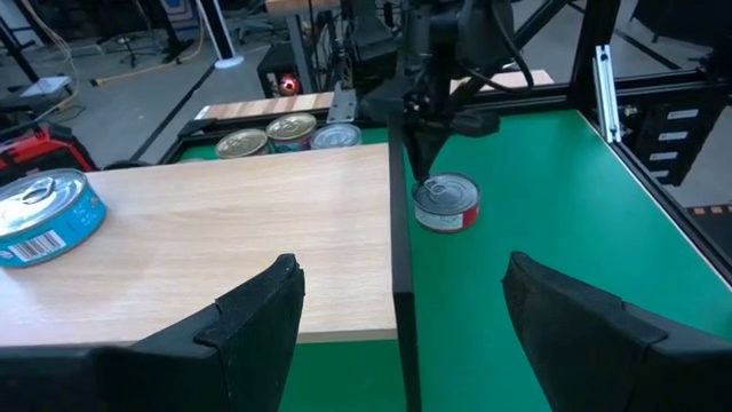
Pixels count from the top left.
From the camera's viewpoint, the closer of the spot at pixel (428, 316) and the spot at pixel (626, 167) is the spot at pixel (428, 316).
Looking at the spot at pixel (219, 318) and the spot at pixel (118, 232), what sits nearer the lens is the spot at pixel (219, 318).
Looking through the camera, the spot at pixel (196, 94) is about 2984 mm away.
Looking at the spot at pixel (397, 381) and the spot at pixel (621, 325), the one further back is the spot at pixel (397, 381).
